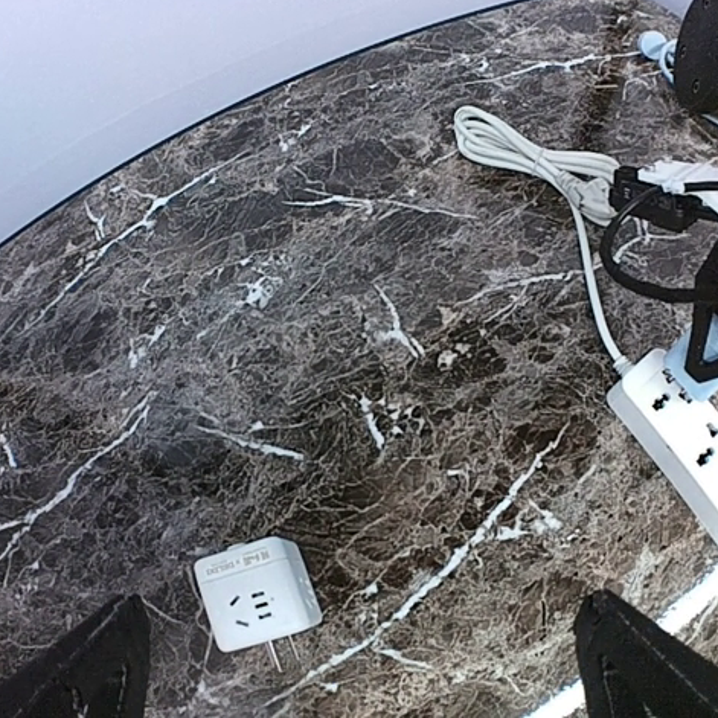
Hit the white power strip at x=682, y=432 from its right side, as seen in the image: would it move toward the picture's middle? yes
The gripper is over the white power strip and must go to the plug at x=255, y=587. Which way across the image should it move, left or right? left
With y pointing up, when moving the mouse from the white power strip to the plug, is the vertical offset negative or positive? negative
